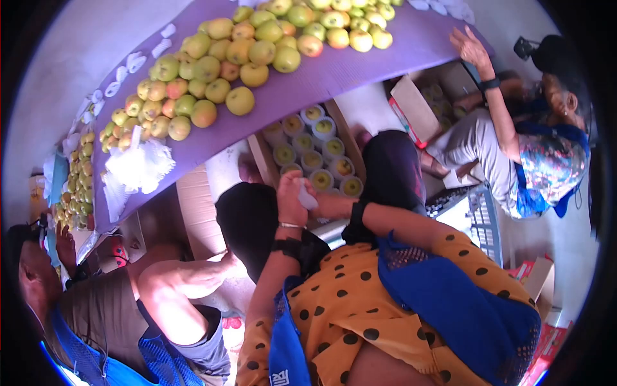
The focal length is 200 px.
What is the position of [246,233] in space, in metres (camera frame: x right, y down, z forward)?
(-0.128, 0.096, 0.434)

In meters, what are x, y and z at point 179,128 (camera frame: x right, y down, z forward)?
(-0.294, -0.150, 0.389)

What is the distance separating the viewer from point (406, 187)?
363 millimetres

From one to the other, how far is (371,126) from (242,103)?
0.636 meters

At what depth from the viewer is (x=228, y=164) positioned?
34.41 inches

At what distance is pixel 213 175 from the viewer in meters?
0.868

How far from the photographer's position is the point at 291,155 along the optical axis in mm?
748

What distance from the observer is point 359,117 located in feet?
2.748

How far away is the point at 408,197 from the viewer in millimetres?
361

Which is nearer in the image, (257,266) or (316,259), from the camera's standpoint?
(316,259)

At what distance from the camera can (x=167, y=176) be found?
428mm

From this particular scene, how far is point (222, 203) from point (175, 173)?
166 mm

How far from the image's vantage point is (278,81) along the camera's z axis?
423mm

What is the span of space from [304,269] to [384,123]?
0.755m

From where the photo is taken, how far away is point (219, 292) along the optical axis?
0.824 metres

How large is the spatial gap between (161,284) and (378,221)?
1.562 ft

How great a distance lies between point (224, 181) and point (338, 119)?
585 millimetres

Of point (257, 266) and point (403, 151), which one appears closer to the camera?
point (403, 151)

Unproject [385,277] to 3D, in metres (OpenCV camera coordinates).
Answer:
(0.104, 0.108, 0.217)

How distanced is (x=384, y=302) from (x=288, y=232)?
0.244 meters
